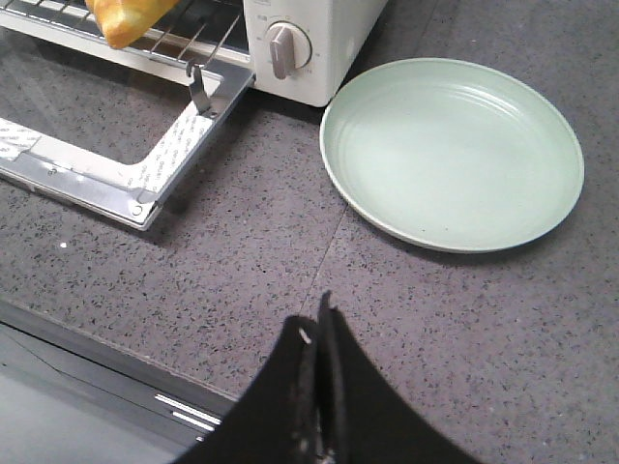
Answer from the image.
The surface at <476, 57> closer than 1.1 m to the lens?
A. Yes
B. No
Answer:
A.
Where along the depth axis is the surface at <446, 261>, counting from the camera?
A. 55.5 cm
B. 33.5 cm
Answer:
B.
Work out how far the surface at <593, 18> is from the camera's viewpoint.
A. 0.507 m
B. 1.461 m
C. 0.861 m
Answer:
A.
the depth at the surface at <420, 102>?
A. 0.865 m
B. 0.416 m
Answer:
B.
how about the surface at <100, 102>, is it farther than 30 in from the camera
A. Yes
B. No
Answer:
B.
